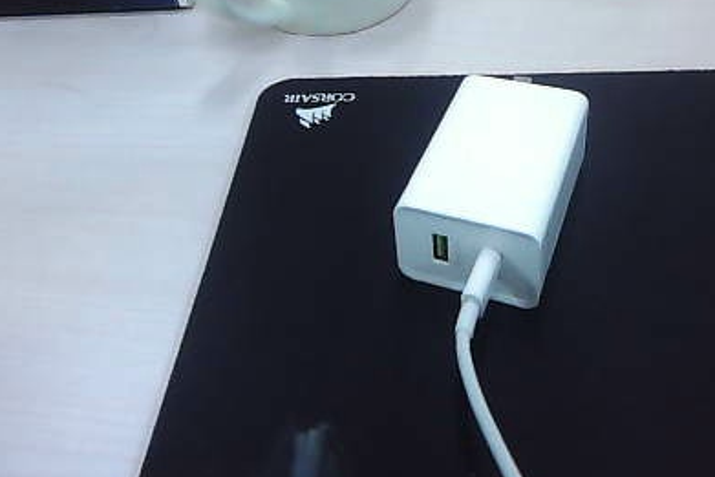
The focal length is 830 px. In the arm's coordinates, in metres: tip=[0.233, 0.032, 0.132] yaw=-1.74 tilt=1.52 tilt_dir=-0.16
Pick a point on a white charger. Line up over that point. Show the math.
White charger: at (494, 187)
Spot straight below the gripper: below the image
Gap right in the image ≈ 0.032 m
Gap up in the image ≈ 0.129 m
Image right, in the arm's axes = (cos(yaw), sin(yaw)) = (cos(-1.74), sin(-1.74)) = (-0.168, -0.986)
Image up, in the arm's axes = (-sin(yaw), cos(yaw)) = (0.986, -0.168)
Move = gap right × image right + gap up × image up = 0.032 × (-0.168, -0.986) + 0.129 × (0.986, -0.168) = (0.122, -0.053) m
Target = tip + move = (0.233, 0.032) + (0.122, -0.053) = (0.355, -0.021) m
Distance to move = √(0.122² + (-0.053)²) = 0.133 m
Lined up already (within 0.02 m)? 0.133 ≥ 0.02, so no
